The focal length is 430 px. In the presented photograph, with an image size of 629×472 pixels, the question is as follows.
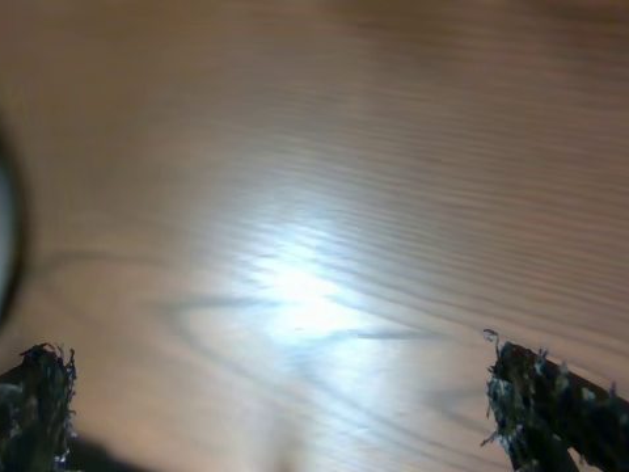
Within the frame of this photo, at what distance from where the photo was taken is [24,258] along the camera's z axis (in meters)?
0.307

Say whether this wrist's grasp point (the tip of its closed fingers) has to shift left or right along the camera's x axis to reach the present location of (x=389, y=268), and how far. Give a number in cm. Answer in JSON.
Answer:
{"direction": "right", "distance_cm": 5.4}

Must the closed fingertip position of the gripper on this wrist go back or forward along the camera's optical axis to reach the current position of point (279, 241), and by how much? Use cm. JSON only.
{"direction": "forward", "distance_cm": 17.0}

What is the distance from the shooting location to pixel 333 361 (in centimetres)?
28.5

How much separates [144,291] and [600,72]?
29.2 centimetres

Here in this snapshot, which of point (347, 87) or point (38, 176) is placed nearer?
point (347, 87)

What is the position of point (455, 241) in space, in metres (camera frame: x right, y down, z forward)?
(0.077, 0.003, 0.245)

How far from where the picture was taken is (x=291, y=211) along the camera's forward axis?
0.257 m

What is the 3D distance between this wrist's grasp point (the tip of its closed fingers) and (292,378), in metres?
0.211

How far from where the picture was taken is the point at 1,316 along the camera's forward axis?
13.05 inches

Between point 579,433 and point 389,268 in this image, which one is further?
point 389,268

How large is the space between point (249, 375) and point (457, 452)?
0.482 ft

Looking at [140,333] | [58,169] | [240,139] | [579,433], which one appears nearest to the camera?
[579,433]

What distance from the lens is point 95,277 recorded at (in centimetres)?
30.0

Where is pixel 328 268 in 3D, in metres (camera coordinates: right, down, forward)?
(0.008, 0.020, 0.264)

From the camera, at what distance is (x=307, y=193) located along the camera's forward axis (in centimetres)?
25.1

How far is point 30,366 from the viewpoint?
0.266 ft

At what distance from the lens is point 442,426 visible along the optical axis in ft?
0.935

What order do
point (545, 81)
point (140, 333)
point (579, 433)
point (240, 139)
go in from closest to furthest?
point (579, 433) → point (545, 81) → point (240, 139) → point (140, 333)

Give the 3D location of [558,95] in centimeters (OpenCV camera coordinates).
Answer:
(11.6, -6.7, 21.5)

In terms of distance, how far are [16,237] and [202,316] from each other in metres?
0.159

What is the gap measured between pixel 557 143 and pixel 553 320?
0.098 metres

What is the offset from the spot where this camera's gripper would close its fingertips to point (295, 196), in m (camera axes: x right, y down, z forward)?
(-0.002, -0.058, 0.159)

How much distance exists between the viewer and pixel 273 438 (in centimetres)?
31.6

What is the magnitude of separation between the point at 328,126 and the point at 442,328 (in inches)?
5.39

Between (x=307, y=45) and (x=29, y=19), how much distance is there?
17.9 cm

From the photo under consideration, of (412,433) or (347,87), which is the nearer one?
(347,87)
